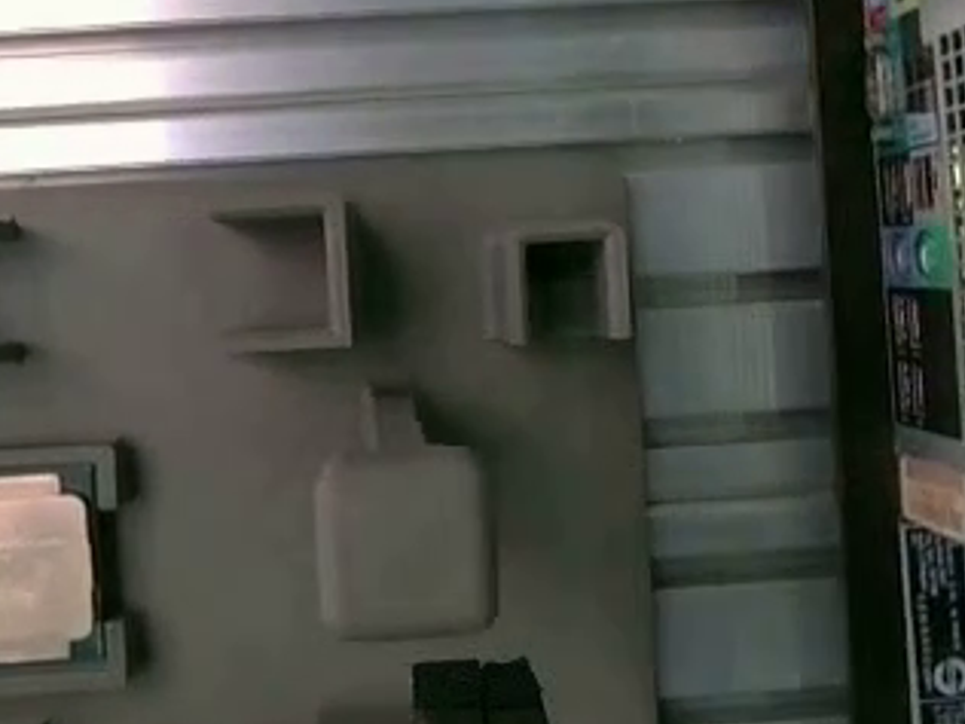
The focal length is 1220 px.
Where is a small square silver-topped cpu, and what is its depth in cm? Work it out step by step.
Pixel: (13, 569)
Opposite edges: (6, 478), (14, 662)
Size in the image = sqrt((14 - 6)^2 + (662 - 478)^2) = 184 px
Actual size: about 4.9 cm
Depth = focal length * actual size / size in the image = 1220 * 4.9 / 184 = 32.5 cm
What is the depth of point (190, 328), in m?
0.336
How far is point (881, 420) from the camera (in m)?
0.329
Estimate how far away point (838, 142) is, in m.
0.330
